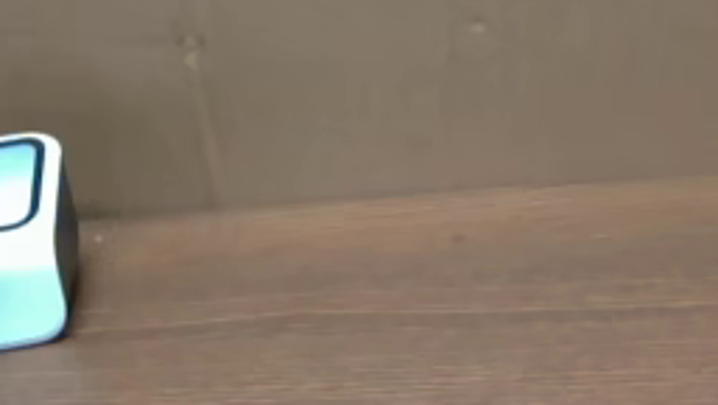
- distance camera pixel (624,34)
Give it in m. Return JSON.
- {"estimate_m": 0.580}
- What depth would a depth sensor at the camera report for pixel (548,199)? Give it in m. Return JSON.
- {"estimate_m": 0.604}
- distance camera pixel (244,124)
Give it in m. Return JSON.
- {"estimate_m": 0.628}
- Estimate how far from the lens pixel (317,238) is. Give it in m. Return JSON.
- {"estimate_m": 0.589}
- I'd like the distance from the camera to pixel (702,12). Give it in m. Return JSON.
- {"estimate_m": 0.570}
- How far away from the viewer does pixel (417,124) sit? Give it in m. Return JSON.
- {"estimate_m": 0.616}
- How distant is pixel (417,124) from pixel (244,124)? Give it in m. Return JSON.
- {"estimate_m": 0.119}
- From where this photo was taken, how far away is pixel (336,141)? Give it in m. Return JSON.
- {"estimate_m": 0.627}
